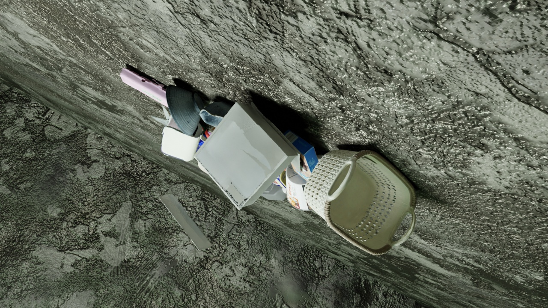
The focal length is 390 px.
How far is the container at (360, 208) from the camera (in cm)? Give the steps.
Endpoints: (319, 160), (409, 235)
True span ≈ 25.8 cm
Span in the image = sqrt((409 - 319)^2 + (235 - 160)^2) = 117 px
Distance = focal length * true span / span in the image = 390 * 25.8 / 117 = 86.0 cm
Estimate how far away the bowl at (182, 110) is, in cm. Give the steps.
Endpoints: (184, 89), (185, 134)
True span ≈ 11.5 cm
Span in the image = sqrt((185 - 184)^2 + (134 - 89)^2) = 45 px
Distance = focal length * true span / span in the image = 390 * 11.5 / 45 = 99.7 cm
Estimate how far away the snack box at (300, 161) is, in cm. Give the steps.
Endpoints: (293, 132), (305, 179)
True span ≈ 11.7 cm
Span in the image = sqrt((305 - 293)^2 + (179 - 132)^2) = 49 px
Distance = focal length * true span / span in the image = 390 * 11.7 / 49 = 93.1 cm
